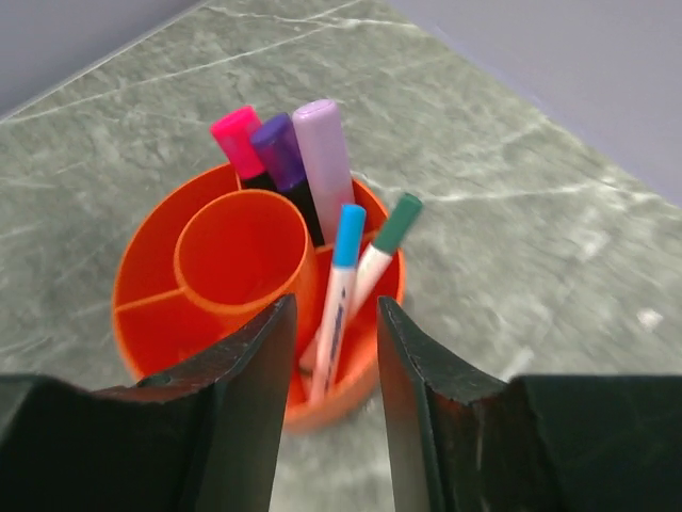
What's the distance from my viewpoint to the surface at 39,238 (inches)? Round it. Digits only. 13
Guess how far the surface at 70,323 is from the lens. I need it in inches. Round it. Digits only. 12
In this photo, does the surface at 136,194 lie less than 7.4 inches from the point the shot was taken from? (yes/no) no
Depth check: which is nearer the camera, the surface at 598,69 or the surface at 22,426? surface at 22,426
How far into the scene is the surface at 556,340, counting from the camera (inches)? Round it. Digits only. 11
